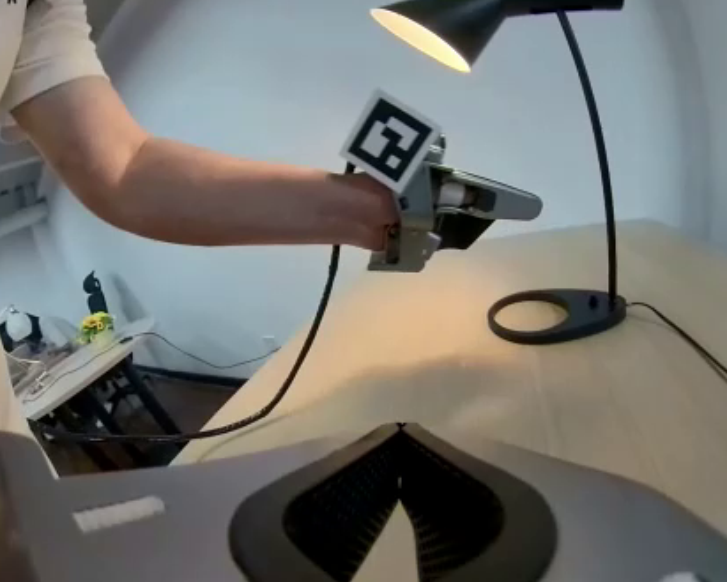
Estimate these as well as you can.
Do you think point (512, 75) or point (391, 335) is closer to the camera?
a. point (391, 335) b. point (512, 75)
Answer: a
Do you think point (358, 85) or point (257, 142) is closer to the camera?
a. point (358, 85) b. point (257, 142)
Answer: a
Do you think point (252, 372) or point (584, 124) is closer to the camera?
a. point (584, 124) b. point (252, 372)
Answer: a
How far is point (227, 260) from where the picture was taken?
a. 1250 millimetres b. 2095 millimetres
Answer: a
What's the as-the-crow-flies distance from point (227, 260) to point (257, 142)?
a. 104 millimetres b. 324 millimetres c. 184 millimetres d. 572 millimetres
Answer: d
